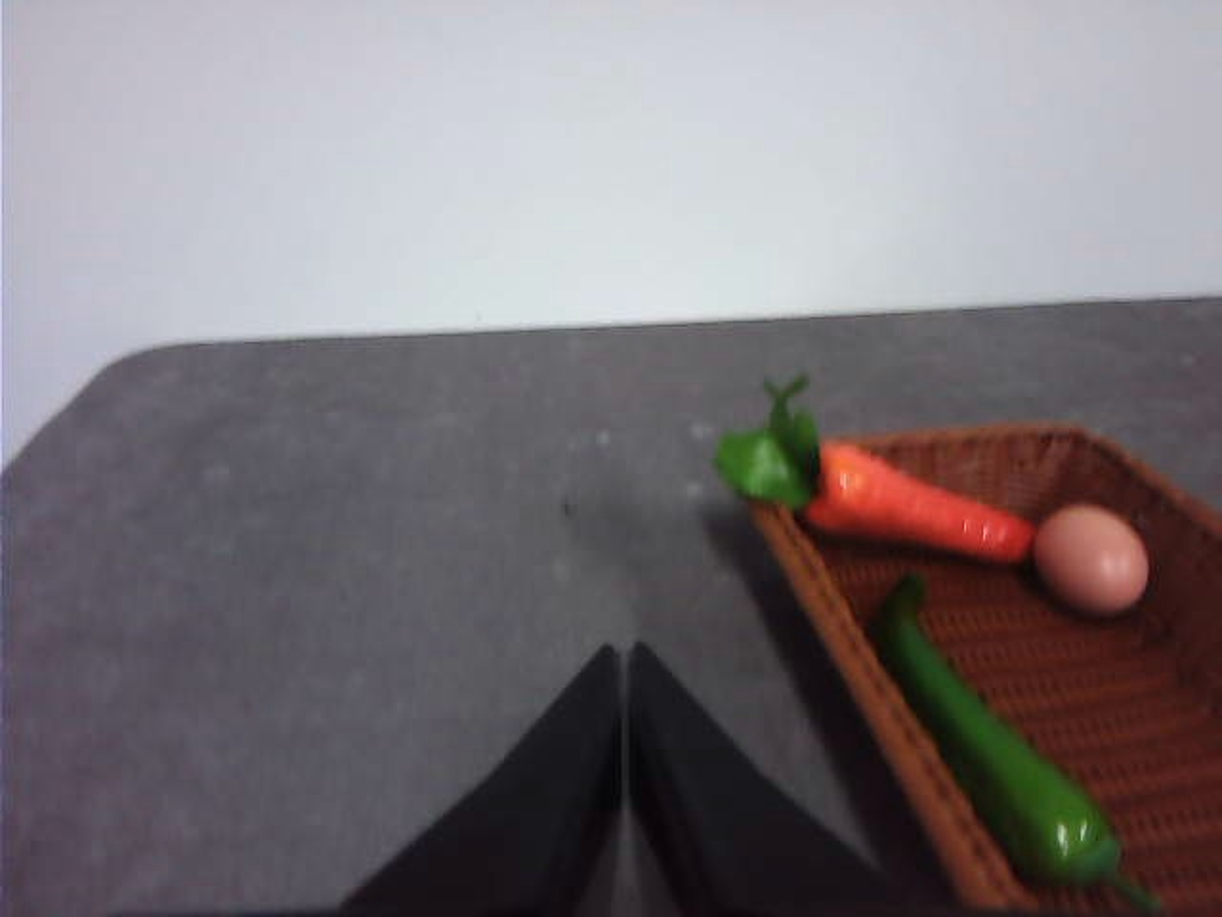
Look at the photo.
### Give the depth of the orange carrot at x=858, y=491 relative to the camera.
About 38.9 cm.

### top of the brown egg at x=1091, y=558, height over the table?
About 5.4 cm.

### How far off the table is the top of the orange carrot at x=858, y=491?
About 7.5 cm.

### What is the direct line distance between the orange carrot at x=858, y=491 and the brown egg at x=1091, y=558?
About 10.2 cm.

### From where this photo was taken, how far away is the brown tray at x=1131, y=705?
About 34.6 cm.

